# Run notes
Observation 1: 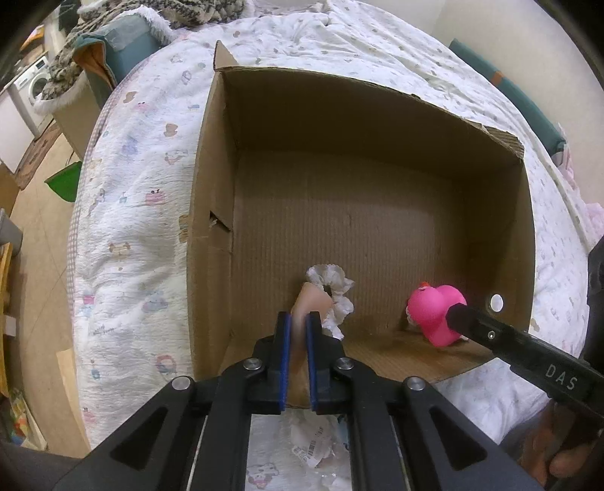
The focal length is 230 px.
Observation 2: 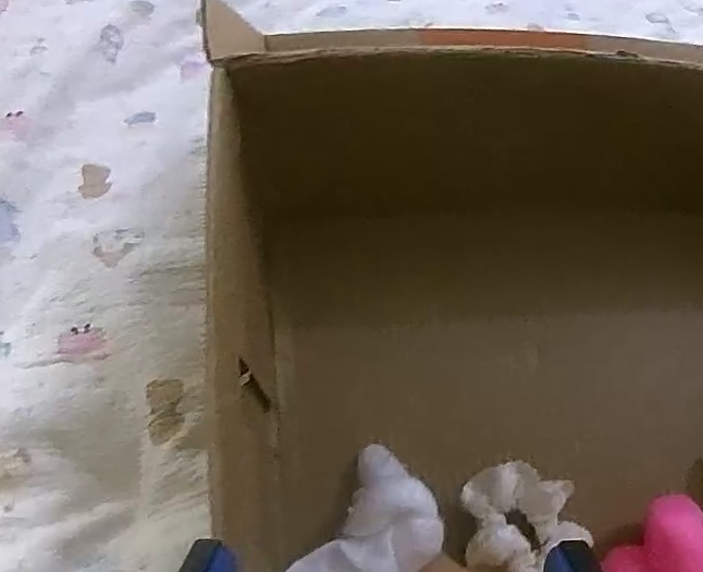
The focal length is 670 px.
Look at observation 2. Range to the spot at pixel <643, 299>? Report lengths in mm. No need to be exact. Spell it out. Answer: two hundred seventy-one millimetres
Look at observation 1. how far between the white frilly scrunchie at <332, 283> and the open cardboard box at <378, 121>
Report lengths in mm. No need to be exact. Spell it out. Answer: one hundred thirty-three millimetres
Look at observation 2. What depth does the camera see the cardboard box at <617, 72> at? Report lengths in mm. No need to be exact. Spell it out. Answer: one hundred ninety-four millimetres
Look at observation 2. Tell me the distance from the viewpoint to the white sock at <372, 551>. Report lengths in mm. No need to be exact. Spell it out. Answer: two hundred six millimetres
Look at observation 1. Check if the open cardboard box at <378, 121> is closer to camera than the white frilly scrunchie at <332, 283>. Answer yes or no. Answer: yes
